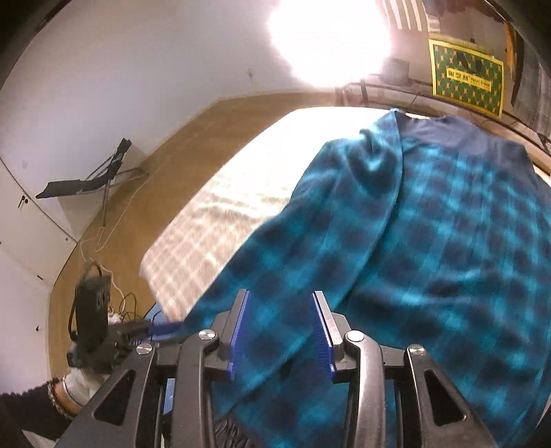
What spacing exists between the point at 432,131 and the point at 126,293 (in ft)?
4.630

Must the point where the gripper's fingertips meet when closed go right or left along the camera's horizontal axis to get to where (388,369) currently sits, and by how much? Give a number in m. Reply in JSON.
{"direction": "right", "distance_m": 0.049}

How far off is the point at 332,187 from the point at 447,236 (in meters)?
0.184

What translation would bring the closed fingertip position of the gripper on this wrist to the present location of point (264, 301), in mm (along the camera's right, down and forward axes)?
(-17, 38, 115)

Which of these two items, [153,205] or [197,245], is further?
[153,205]

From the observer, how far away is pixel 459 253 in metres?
0.193

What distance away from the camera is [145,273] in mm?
410

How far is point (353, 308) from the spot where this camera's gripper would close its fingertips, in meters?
0.125

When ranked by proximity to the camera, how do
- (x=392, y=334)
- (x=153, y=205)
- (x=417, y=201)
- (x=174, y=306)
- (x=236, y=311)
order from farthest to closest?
(x=153, y=205) > (x=174, y=306) > (x=417, y=201) > (x=392, y=334) > (x=236, y=311)

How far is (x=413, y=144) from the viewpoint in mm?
321

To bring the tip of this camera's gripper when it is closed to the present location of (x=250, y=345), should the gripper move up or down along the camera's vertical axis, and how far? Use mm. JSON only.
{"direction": "down", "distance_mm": 84}

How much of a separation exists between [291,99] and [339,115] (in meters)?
1.189

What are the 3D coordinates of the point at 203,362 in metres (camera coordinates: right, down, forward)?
(-0.026, 0.043, 0.062)

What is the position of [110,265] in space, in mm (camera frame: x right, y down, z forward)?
(-1148, 181, 1106)

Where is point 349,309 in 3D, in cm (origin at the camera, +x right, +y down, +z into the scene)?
(7.9, 7.8, 21.5)

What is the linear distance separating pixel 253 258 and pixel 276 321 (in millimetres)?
93

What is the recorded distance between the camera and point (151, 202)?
1303mm

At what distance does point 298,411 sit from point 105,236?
190.9 cm

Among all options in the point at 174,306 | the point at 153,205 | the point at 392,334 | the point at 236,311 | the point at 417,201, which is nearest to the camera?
the point at 236,311

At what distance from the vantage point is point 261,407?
0.174m

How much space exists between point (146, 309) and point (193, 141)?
4.805 ft

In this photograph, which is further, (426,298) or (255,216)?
(255,216)

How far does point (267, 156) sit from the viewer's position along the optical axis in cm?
48.0

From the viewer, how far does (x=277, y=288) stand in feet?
0.822

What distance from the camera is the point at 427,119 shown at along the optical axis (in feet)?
1.154

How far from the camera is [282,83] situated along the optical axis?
1489mm
